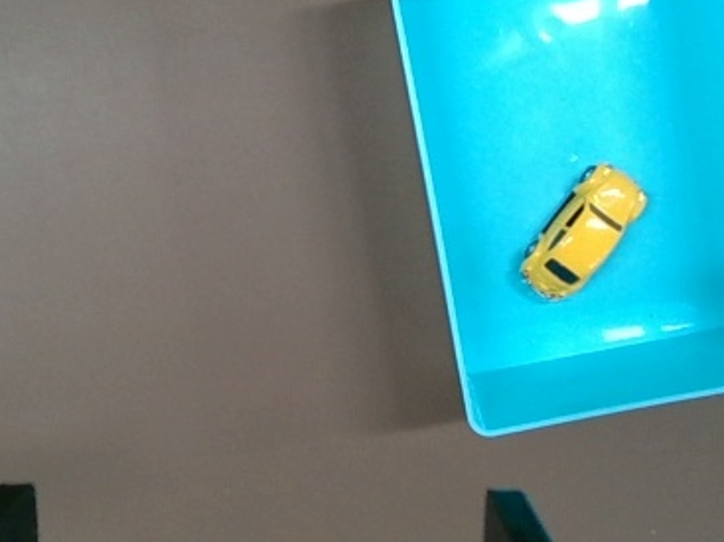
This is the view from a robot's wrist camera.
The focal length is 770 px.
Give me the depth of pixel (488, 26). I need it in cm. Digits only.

56.6

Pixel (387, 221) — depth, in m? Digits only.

0.587

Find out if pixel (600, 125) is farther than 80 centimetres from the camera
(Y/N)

N.

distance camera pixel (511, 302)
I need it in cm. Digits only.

60.2

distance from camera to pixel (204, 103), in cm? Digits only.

56.7

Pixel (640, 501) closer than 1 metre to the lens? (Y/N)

Y.

